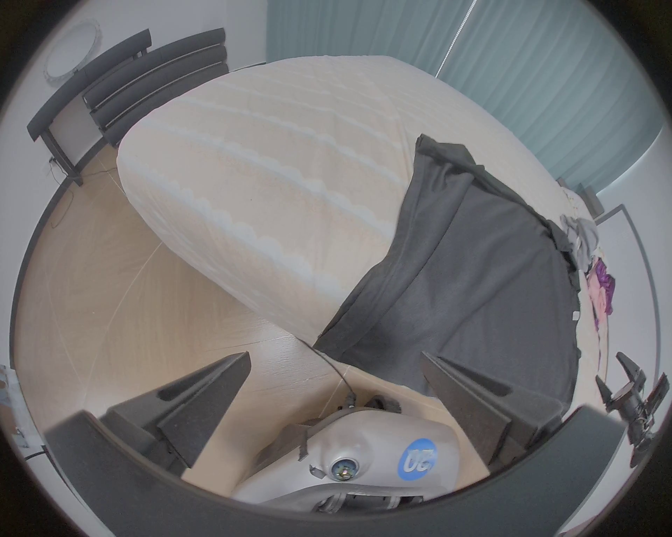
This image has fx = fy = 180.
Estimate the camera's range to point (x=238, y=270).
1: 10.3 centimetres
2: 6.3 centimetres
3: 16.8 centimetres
3
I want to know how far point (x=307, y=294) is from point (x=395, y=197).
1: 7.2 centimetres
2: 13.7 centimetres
2
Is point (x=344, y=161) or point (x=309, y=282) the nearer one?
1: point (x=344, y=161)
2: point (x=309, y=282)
2
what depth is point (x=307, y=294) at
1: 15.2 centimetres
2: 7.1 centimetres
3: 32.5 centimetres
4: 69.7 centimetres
1
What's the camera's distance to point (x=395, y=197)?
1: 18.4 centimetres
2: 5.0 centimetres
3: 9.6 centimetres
1
